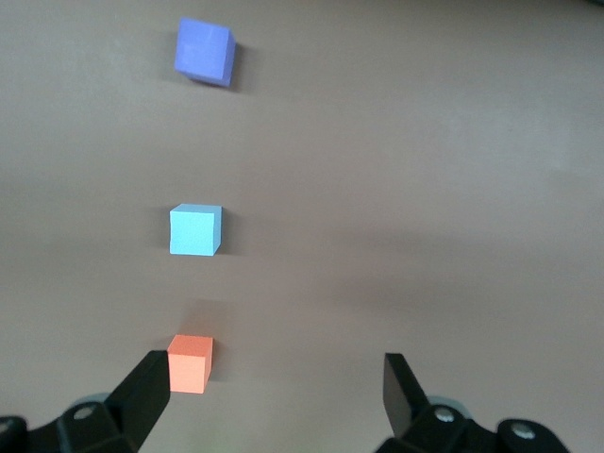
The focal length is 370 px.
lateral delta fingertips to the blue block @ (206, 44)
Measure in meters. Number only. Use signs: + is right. -0.11
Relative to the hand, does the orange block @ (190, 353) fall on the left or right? left
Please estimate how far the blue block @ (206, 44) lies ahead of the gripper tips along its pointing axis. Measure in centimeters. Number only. 31
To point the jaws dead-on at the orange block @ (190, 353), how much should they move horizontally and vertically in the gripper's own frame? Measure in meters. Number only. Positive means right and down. (-0.16, 0.17)
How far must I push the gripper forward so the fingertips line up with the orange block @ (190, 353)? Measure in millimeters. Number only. 367
